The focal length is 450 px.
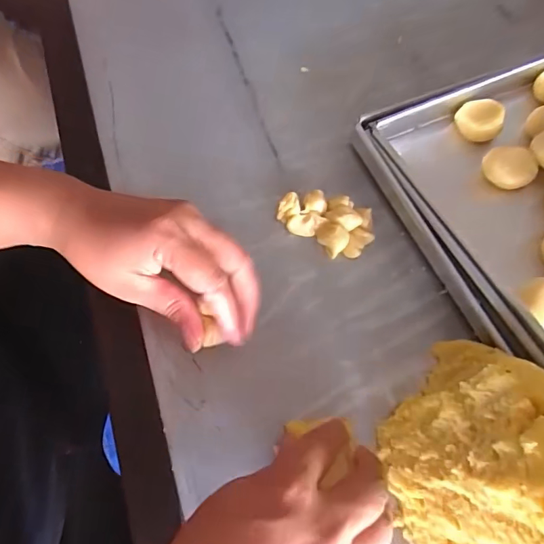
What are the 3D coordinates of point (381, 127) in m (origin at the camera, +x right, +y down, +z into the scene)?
(0.090, -0.127, 0.411)

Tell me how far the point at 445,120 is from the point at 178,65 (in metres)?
0.263

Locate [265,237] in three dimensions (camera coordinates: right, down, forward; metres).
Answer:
(-0.010, -0.030, 0.391)

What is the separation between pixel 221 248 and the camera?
0.291 m

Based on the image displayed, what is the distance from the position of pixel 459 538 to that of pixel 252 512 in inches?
5.57

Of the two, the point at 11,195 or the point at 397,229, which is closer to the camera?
the point at 11,195

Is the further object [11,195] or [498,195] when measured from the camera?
[498,195]

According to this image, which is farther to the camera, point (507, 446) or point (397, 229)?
point (397, 229)

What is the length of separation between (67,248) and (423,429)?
0.274m

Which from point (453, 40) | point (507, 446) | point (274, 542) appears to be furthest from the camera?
point (453, 40)

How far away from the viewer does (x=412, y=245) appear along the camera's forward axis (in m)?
0.412

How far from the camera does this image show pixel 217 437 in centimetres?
32.4

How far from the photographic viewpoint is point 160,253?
0.267m

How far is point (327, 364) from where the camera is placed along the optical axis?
0.364 meters

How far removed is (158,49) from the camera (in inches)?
17.38

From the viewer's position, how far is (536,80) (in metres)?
0.459

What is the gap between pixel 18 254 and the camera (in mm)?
420

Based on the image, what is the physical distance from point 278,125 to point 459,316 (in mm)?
232

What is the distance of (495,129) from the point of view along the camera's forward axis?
0.425 m

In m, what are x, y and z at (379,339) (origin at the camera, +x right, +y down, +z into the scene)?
(0.080, 0.052, 0.377)

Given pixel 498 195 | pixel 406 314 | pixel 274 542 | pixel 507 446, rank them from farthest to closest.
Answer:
pixel 498 195, pixel 406 314, pixel 507 446, pixel 274 542

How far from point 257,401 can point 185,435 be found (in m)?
0.058

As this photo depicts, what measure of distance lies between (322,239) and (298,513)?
0.717ft
